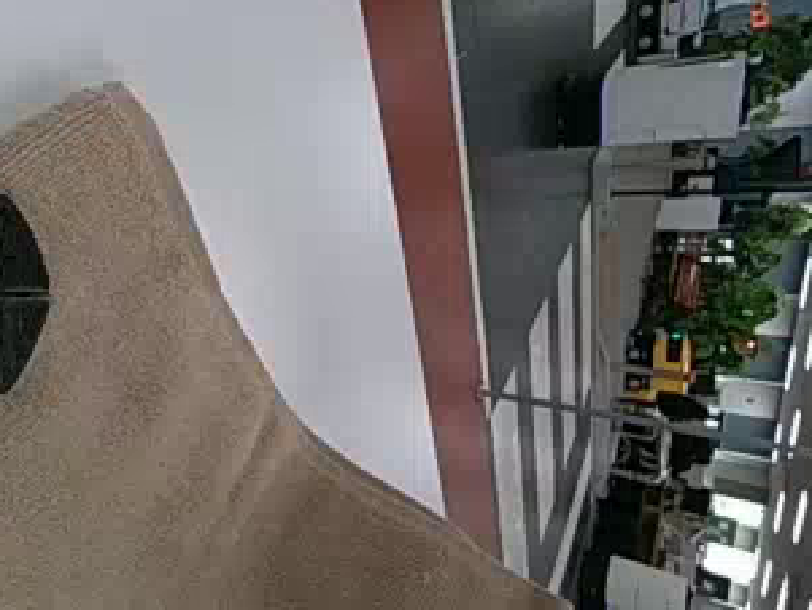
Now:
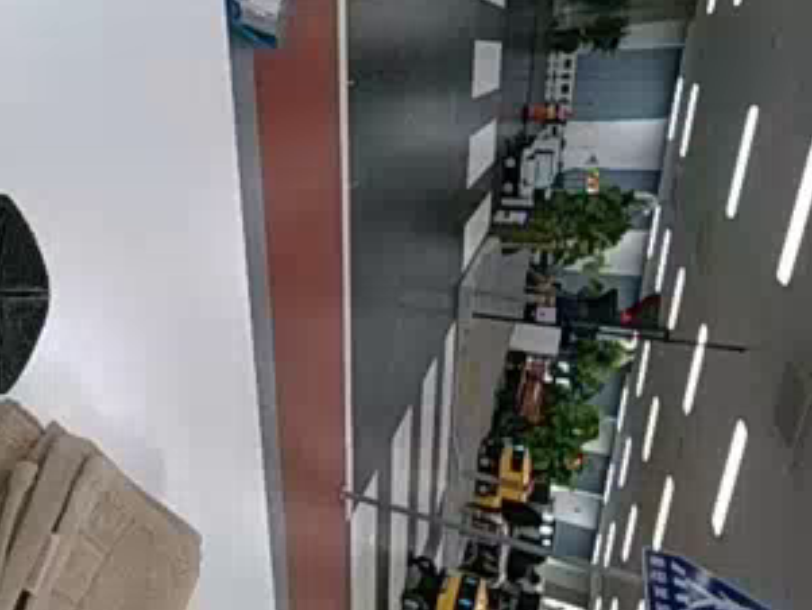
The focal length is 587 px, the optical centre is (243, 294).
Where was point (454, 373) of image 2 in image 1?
[592, 262]
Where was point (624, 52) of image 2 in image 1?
out of view
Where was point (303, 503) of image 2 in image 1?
[438, 404]
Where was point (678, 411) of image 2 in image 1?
out of view
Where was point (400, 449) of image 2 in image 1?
[538, 345]
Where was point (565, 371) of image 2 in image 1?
[727, 247]
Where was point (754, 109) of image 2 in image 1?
out of view
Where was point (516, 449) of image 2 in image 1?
[672, 338]
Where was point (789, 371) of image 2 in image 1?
out of view
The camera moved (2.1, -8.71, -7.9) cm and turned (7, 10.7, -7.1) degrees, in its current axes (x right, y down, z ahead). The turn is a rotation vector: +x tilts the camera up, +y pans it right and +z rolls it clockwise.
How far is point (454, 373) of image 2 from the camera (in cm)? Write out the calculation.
Match in image 1: (592, 262)
Lens distortion: small
Without the rotation = (592, 262) rotated by (-7, -10.7, 7.1) degrees = (455, 367)
Parallax in y = 367 - 373 = -6 px, too small to triangulate
Depth ≈ 670.7 cm
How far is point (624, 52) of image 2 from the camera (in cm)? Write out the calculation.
Match in image 1: out of view, so can't triangulate
Depth ≈ 1227.5 cm
